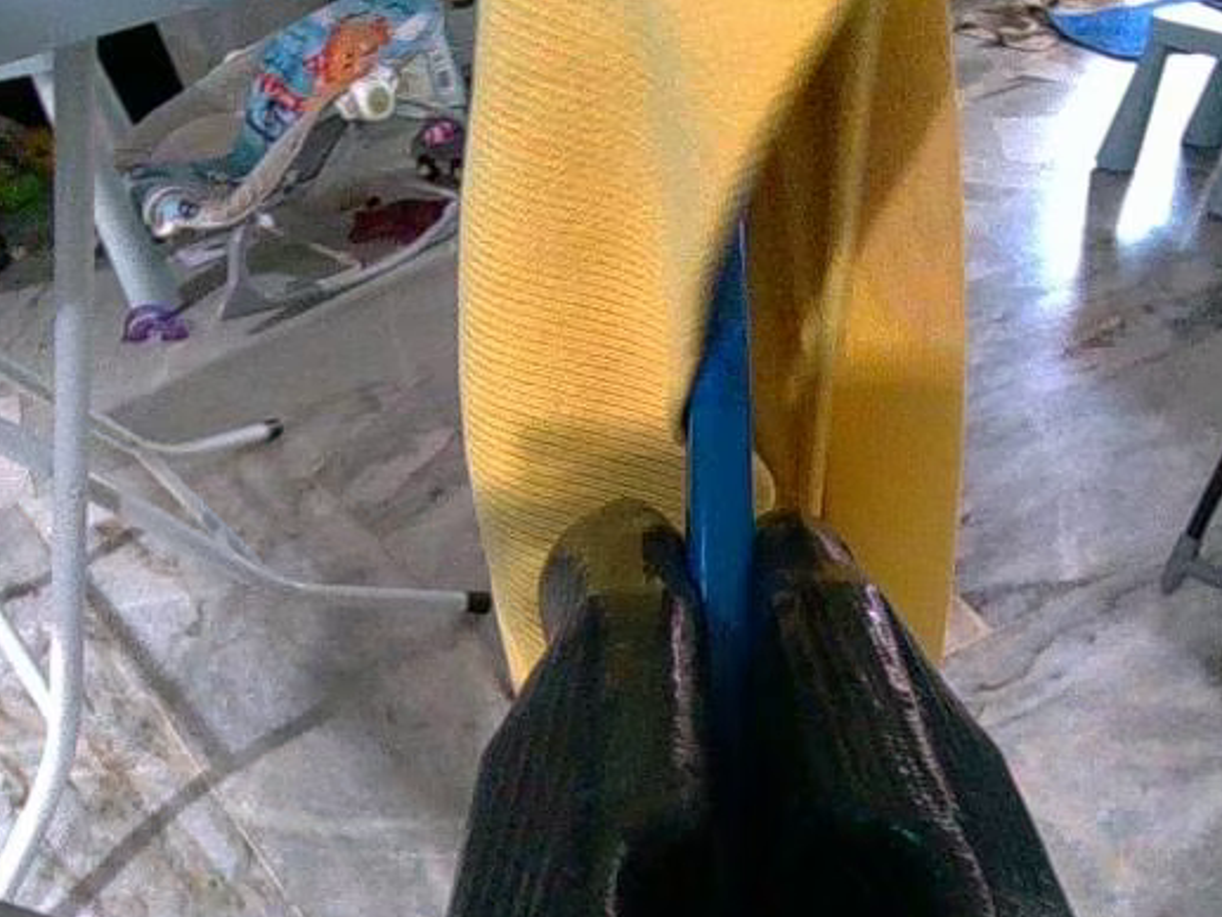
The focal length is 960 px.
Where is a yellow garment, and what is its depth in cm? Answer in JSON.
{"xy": [639, 72], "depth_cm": 8.6}
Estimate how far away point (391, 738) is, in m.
0.939
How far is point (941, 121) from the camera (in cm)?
9.7
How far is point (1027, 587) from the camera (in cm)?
103.4
